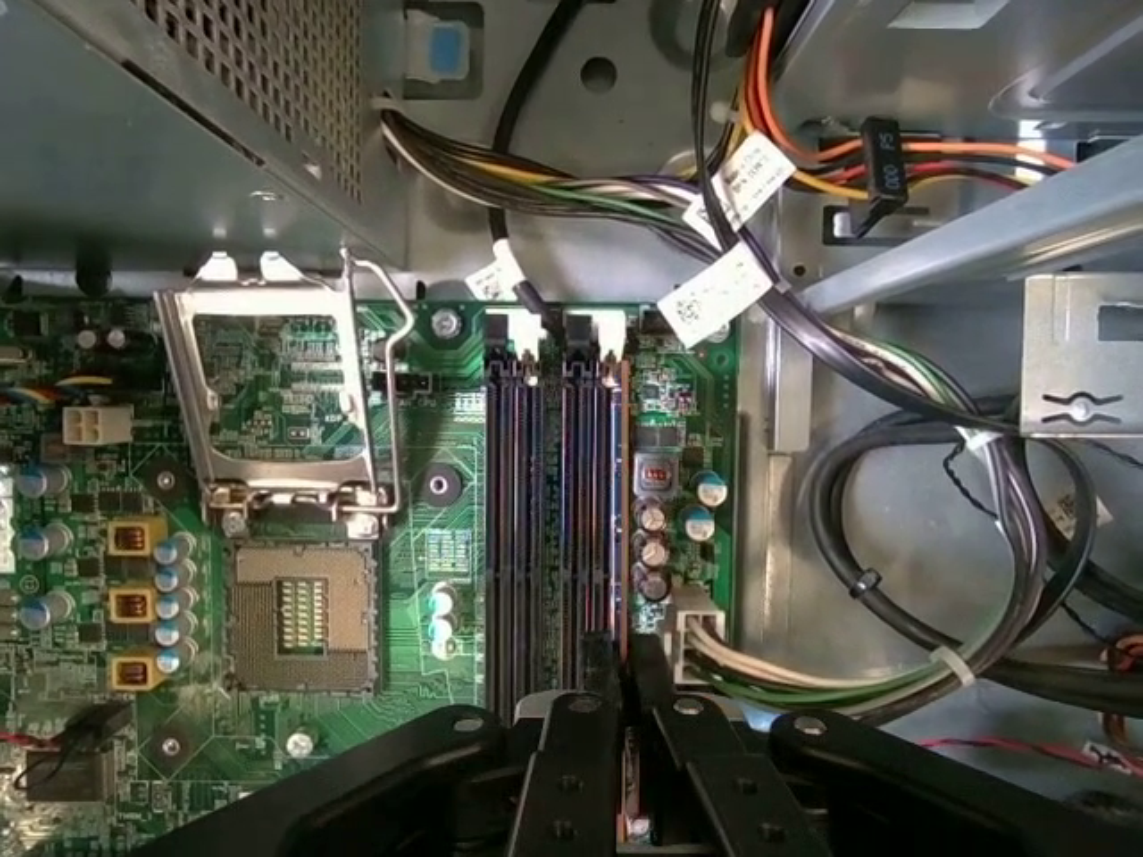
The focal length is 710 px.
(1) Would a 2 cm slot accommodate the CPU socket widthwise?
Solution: No
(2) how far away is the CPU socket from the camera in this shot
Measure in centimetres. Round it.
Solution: 19
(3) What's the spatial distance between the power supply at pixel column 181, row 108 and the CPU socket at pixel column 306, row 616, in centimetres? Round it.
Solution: 14
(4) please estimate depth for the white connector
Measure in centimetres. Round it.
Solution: 17
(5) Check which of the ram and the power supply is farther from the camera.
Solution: ram
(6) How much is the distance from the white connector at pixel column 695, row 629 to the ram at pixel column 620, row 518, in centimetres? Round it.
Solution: 3
